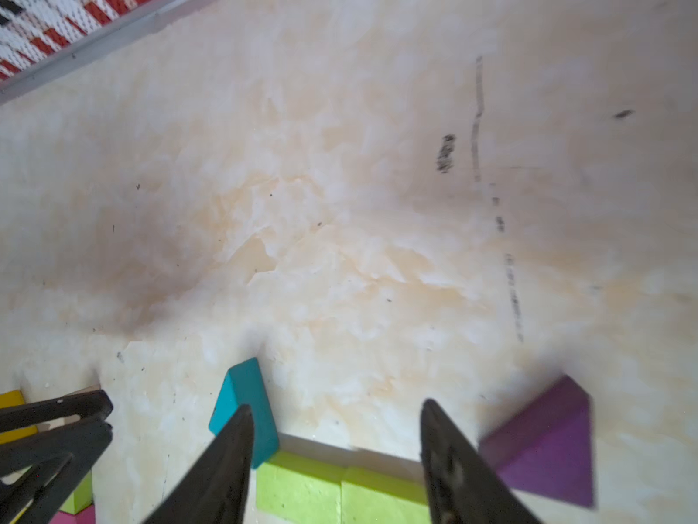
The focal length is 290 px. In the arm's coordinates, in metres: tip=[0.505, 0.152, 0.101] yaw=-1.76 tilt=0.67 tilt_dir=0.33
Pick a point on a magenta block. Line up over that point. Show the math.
Magenta block: pixel (539, 453)
Going straight down, the gripper lands at: (386, 363)
Offset right in the picture ≈ 0.070 m
Offset up in the picture ≈ -0.022 m
Picture right, in the arm's axes = (cos(yaw), sin(yaw)) = (cos(-1.76), sin(-1.76)) = (-0.188, -0.982)
Picture up, in the arm's axes = (-sin(yaw), cos(yaw)) = (0.982, -0.188)
Move = offset right × picture right + offset up × picture up = 0.070 × (-0.188, -0.982) + (-0.022) × (0.982, -0.188) = (-0.035, -0.065) m
Target = tip + move = (0.505, 0.152) + (-0.035, -0.065) = (0.470, 0.087) m
Distance to move = √((-0.035)² + (-0.065)²) = 0.074 m
Lined up to begin with (within 0.02 m)? 0.074 ≥ 0.02, so no
